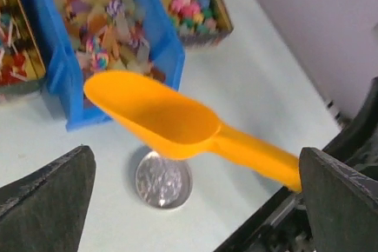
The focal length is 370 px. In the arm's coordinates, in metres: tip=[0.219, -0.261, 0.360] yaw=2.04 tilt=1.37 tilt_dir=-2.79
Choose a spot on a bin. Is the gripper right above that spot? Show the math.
Bin: at (42, 33)
Going straight down, the gripper lands at: (48, 246)
Offset right in the image: about -0.057 m
Offset up in the image: about 0.251 m
Image right, in the arm's axes = (cos(yaw), sin(yaw)) = (cos(2.04), sin(2.04)) = (-0.452, 0.892)
Image up, in the arm's axes = (-sin(yaw), cos(yaw)) = (-0.892, -0.452)
Move = offset right * image right + offset up * image up = -0.057 * (-0.452, 0.892) + 0.251 * (-0.892, -0.452) = (-0.198, -0.164) m
Goal = tip + move = (0.219, -0.261) + (-0.198, -0.164) = (0.021, -0.425) m
Distance to move = sqrt((-0.198)^2 + (-0.164)^2) = 0.257 m
Lined up (within 0.02 m)? 0.257 >= 0.02, so no
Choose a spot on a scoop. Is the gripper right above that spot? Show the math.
Scoop: at (159, 116)
Going straight down, the gripper lands at: (48, 246)
Offset right in the image: about 0.046 m
Offset up in the image: about 0.090 m
Image right, in the arm's axes = (cos(yaw), sin(yaw)) = (cos(2.04), sin(2.04)) = (-0.452, 0.892)
Image up, in the arm's axes = (-sin(yaw), cos(yaw)) = (-0.892, -0.452)
Move = offset right * image right + offset up * image up = 0.046 * (-0.452, 0.892) + 0.090 * (-0.892, -0.452) = (-0.101, 0.000) m
Goal = tip + move = (0.219, -0.261) + (-0.101, 0.000) = (0.118, -0.261) m
Distance to move = sqrt((-0.101)^2 + 0.000^2) = 0.101 m
Lined up (within 0.02 m)? 0.101 >= 0.02, so no
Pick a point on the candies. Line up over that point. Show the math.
Candies: at (98, 7)
Going straight down, the gripper lands at: (48, 246)
Offset right in the image: about 0.002 m
Offset up in the image: about 0.293 m
Image right, in the arm's axes = (cos(yaw), sin(yaw)) = (cos(2.04), sin(2.04)) = (-0.452, 0.892)
Image up, in the arm's axes = (-sin(yaw), cos(yaw)) = (-0.892, -0.452)
Move = offset right * image right + offset up * image up = 0.002 * (-0.452, 0.892) + 0.293 * (-0.892, -0.452) = (-0.262, -0.131) m
Goal = tip + move = (0.219, -0.261) + (-0.262, -0.131) = (-0.043, -0.392) m
Distance to move = sqrt((-0.262)^2 + (-0.131)^2) = 0.293 m
Lined up before moving (within 0.02 m)? 0.293 >= 0.02, so no
